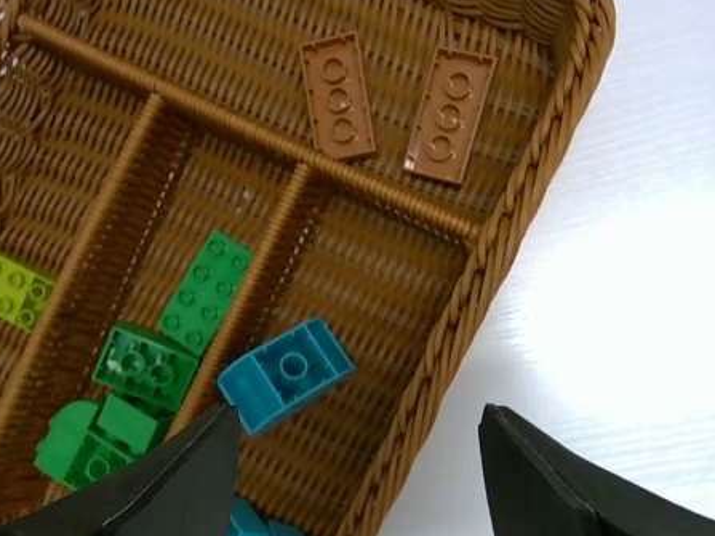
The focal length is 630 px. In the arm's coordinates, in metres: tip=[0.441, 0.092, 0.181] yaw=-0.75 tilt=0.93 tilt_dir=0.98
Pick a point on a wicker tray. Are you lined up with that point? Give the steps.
Wicker tray: pixel (93, 95)
Going straight down, the gripper lands at: (422, 393)
Gap right in the image ≈ -0.195 m
Gap up in the image ≈ 0.170 m
Image right, in the arm's axes = (cos(yaw), sin(yaw)) = (cos(-0.75), sin(-0.75)) = (0.732, -0.682)
Image up, in the arm's axes = (-sin(yaw), cos(yaw)) = (0.682, 0.732)
Move = gap right · image right + gap up · image up = -0.195 · (0.732, -0.682) + 0.170 · (0.682, 0.732) = (-0.027, 0.257) m
Goal = tip + move = (0.441, 0.092) + (-0.027, 0.257) = (0.414, 0.349) m
Length of the move = √((-0.027)² + 0.257²) = 0.258 m
Lined up (within 0.02 m)? 0.258 ≥ 0.02, so no
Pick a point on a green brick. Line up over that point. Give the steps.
Green brick: pixel (195, 311)
Going straight down, the gripper lands at: (422, 393)
Gap right in the image ≈ -0.127 m
Gap up in the image ≈ 0.041 m
Image right, in the arm's axes = (cos(yaw), sin(yaw)) = (cos(-0.75), sin(-0.75)) = (0.732, -0.682)
Image up, in the arm's axes = (-sin(yaw), cos(yaw)) = (0.682, 0.732)
Move = gap right · image right + gap up · image up = -0.127 · (0.732, -0.682) + 0.041 · (0.682, 0.732) = (-0.065, 0.117) m
Goal = tip + move = (0.441, 0.092) + (-0.065, 0.117) = (0.376, 0.209) m
Length of the move = √((-0.065)² + 0.117²) = 0.134 m
Lined up already (within 0.02 m)? 0.134 ≥ 0.02, so no
